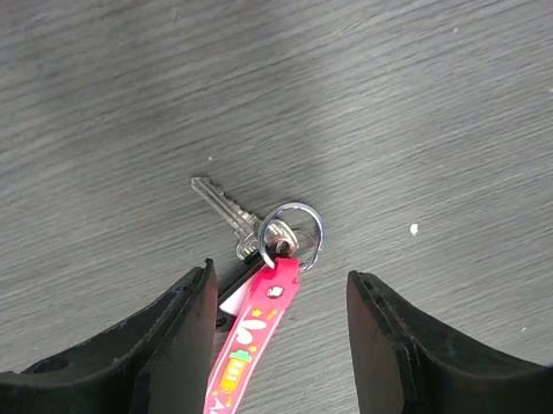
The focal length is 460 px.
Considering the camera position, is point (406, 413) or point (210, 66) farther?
point (210, 66)

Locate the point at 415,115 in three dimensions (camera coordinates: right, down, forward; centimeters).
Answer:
(5.7, -3.7, 18.4)

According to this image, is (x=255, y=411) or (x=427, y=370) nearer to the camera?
(x=427, y=370)

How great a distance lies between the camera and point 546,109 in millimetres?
191

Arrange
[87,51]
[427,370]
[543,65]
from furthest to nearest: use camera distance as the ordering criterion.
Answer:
[543,65]
[87,51]
[427,370]

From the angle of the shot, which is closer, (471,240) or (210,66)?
(210,66)

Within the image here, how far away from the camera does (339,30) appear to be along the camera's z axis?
168 mm

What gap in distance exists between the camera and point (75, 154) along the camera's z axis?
17.2 cm

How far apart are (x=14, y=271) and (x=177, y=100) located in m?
0.096

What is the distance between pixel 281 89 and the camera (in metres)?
0.173

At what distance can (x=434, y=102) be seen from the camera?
183mm

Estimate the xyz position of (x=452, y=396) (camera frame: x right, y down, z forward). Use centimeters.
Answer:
(2.3, 2.4, 5.6)

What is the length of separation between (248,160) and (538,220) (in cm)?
14.2

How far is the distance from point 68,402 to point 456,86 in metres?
0.178

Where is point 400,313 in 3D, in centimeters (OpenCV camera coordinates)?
(2.8, 2.4, 10.0)

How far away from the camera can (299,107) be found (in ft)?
0.580

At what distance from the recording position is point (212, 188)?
0.603 ft

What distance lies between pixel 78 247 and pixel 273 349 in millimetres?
99

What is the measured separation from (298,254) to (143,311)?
0.104 meters

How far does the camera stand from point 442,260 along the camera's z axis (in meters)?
0.213

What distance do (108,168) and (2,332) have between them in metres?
0.088

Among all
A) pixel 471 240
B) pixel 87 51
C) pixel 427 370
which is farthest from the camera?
pixel 471 240

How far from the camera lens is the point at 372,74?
0.176m
